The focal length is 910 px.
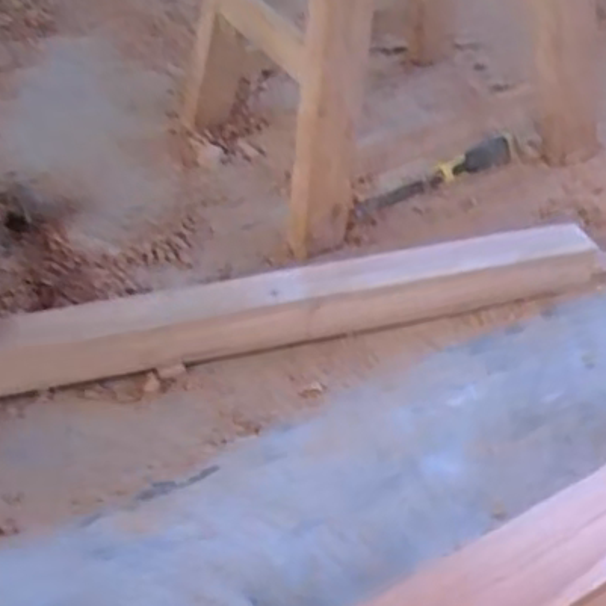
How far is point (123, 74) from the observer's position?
4.605 ft

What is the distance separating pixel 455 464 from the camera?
79.4cm

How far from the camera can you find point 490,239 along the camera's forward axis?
1057 mm

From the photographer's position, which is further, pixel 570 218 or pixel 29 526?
pixel 570 218

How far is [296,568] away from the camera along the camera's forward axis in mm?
707

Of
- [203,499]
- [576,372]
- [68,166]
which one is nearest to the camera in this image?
[203,499]

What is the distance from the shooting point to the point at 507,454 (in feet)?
2.63

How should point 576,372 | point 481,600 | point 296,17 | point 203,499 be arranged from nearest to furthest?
point 481,600 < point 203,499 < point 576,372 < point 296,17

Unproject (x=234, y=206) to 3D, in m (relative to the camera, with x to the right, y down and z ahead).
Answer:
(-0.089, -0.125, 1.192)

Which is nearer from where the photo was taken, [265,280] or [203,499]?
[203,499]

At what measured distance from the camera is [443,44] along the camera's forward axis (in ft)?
4.86

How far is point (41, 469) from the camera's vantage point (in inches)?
33.65

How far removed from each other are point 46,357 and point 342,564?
374mm

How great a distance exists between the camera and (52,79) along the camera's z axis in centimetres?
140.3

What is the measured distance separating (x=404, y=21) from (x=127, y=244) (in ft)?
1.90

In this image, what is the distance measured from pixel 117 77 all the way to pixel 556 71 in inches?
24.99

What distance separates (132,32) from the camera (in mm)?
1484

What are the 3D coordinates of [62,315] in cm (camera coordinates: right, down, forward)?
(-24.6, 1.2, 91.8)

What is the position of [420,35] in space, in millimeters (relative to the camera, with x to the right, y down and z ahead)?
(180, -413, 1453)

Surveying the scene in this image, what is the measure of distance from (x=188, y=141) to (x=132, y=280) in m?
0.28

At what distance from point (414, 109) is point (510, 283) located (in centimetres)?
42.7

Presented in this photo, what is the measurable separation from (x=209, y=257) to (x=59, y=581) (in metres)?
0.48
